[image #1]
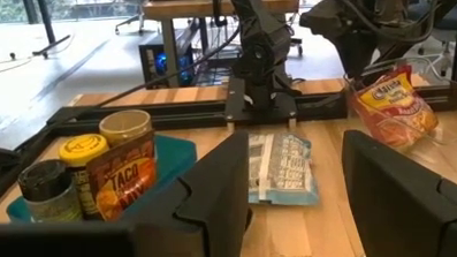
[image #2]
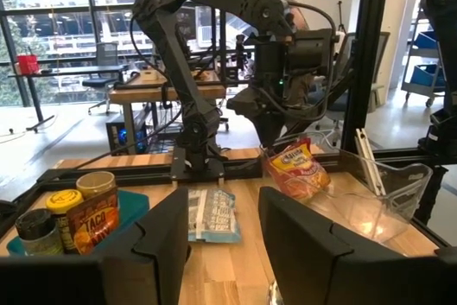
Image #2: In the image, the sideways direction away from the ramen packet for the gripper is left.
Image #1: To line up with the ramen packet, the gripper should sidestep right.
